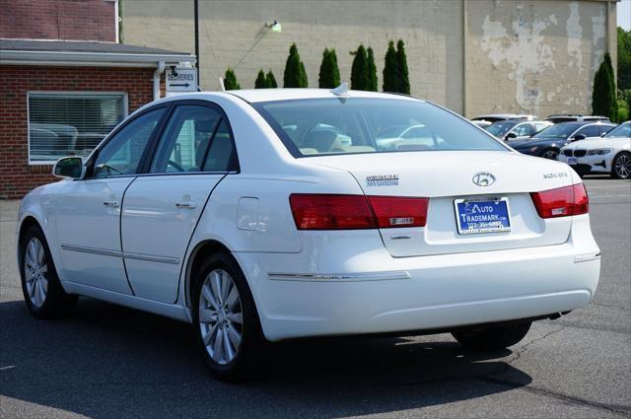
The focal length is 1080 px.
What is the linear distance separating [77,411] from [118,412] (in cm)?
22

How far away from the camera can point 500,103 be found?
54.8 m

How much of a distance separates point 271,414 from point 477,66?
50089 mm

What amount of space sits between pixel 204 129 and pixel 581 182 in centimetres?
226

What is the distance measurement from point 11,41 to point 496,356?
64.2 feet

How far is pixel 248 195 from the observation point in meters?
5.73

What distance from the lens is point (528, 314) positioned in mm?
5645

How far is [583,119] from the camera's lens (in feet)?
119

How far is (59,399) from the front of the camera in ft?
18.7

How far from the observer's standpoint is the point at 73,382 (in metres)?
6.09

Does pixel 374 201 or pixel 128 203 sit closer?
pixel 374 201

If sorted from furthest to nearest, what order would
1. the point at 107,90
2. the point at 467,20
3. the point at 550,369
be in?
1. the point at 467,20
2. the point at 107,90
3. the point at 550,369

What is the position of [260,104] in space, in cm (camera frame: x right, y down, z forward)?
(-32, -61, 635)

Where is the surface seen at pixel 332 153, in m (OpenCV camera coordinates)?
(0.09, -0.31, 5.88)

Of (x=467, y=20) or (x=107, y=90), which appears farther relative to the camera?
(x=467, y=20)

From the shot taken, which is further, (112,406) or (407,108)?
(407,108)

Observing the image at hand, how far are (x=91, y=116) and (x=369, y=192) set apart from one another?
19608mm

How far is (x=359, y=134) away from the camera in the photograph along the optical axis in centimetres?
622

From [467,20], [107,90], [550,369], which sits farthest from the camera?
[467,20]

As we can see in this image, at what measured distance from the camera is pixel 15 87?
23188mm

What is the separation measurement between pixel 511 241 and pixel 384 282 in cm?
79

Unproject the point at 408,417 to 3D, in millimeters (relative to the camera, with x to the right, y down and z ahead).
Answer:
(451, 1007, 5242)

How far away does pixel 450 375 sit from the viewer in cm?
618
